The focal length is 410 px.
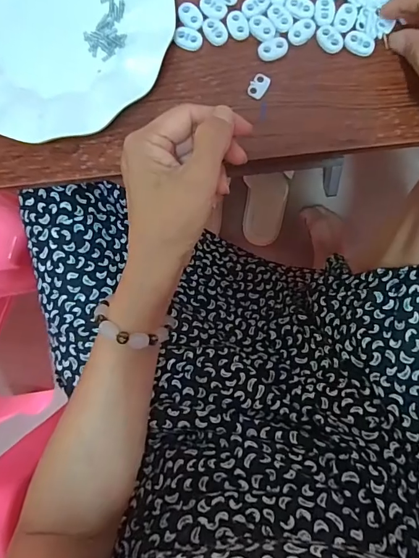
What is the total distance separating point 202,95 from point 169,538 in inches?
13.52

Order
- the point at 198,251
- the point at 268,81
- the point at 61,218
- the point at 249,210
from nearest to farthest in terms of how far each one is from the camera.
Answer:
1. the point at 268,81
2. the point at 61,218
3. the point at 198,251
4. the point at 249,210

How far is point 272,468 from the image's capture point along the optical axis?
362mm

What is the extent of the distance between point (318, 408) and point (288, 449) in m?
0.054

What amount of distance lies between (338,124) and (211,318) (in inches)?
11.26

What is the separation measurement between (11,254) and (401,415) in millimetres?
487

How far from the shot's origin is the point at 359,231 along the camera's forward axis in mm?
765

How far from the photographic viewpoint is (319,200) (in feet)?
2.699

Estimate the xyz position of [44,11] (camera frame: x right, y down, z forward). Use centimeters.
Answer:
(-13.4, -21.7, 31.7)

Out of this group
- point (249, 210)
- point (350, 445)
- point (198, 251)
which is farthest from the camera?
point (249, 210)

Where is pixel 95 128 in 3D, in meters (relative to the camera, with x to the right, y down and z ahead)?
(-0.082, -0.109, 0.289)

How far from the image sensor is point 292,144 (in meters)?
0.307

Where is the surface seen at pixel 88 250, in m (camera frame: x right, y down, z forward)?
(-0.126, -0.032, 0.435)

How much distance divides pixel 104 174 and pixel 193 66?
0.361ft

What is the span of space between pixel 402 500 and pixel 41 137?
15.96 inches

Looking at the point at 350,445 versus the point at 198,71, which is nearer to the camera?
the point at 198,71

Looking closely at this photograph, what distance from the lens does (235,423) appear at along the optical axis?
0.396 meters

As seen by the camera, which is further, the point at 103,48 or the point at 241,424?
the point at 241,424

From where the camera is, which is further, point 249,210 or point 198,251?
point 249,210

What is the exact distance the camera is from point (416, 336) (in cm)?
39.5

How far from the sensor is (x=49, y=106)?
0.307 m

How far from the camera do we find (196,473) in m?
0.374

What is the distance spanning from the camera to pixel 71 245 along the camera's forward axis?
1.405ft
